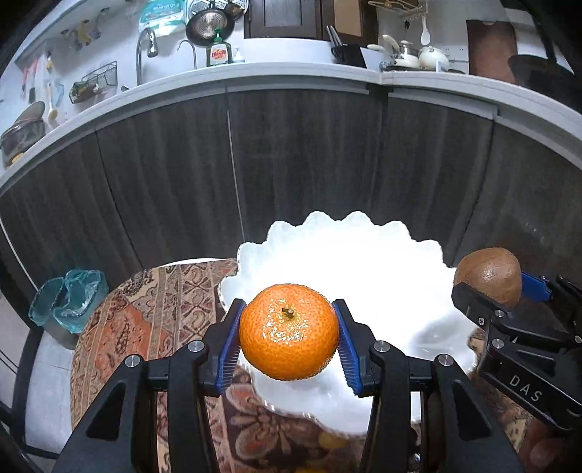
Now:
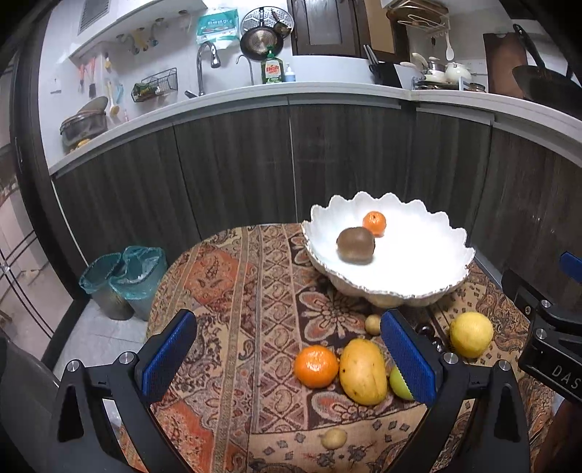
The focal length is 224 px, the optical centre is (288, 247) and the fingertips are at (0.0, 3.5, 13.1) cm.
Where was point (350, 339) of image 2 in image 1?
[298, 459]
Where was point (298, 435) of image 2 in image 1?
out of view
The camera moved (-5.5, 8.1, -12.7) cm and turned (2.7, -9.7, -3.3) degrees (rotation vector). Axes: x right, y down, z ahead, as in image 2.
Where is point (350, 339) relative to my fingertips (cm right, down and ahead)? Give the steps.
In image 1: (298, 459)
Lens distortion: too large to triangulate
Depth by eye: about 24.9 cm
Right of the camera: about 7.5 cm
Down from the camera: about 11.2 cm
Offset = (right, down, depth) - fingertips = (7.5, 11.2, 24.9) - (0.0, 3.5, 13.1) = (7.5, 7.7, 11.8) cm
Would the fingertips close on that exact spot? no
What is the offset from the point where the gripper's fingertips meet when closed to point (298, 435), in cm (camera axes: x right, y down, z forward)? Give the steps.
In image 1: out of view, so can't triangulate
Depth by eye: about 15.7 cm
Right of the camera: about 0.9 cm
Down from the camera: about 17.9 cm
Offset = (right, down, depth) - fingertips = (0.9, 17.9, 15.7) - (0.0, 3.5, 13.1) = (0.9, 14.4, 2.6) cm
Would the fingertips close on that exact spot? no
